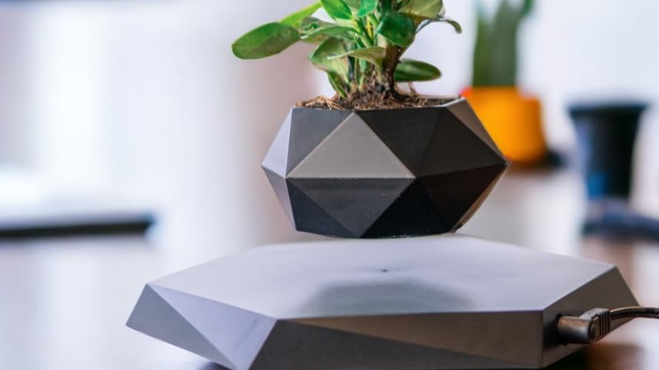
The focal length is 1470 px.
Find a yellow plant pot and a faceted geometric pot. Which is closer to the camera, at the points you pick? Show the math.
Yellow plant pot: pixel (511, 121), depth ≈ 109.3 cm
Faceted geometric pot: pixel (382, 169), depth ≈ 54.6 cm
Compare the depths: 54.6 < 109.3
Answer: faceted geometric pot
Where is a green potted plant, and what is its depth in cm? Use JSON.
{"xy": [366, 46], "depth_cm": 57.3}
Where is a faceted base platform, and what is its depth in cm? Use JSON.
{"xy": [379, 306], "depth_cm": 52.4}
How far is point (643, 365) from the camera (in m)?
0.547
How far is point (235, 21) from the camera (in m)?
1.373
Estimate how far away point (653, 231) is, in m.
0.765
